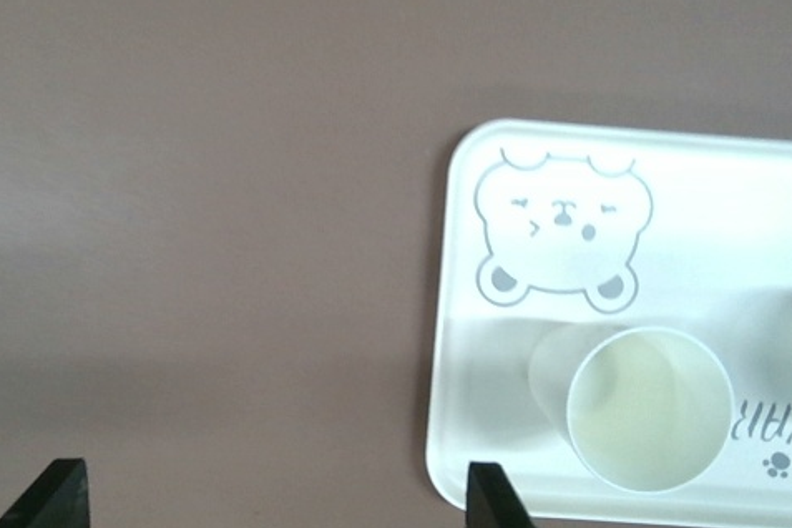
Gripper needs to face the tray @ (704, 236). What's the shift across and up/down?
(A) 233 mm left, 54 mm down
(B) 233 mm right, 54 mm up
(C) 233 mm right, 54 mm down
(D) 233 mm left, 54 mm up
B
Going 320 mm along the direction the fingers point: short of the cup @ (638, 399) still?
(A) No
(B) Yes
A
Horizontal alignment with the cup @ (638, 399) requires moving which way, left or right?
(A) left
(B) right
B
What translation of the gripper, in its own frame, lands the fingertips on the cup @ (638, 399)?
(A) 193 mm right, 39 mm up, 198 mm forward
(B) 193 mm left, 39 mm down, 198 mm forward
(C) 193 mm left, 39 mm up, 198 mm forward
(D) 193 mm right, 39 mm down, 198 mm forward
D
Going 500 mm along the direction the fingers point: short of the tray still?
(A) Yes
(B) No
B
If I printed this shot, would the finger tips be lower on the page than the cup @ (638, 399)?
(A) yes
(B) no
A
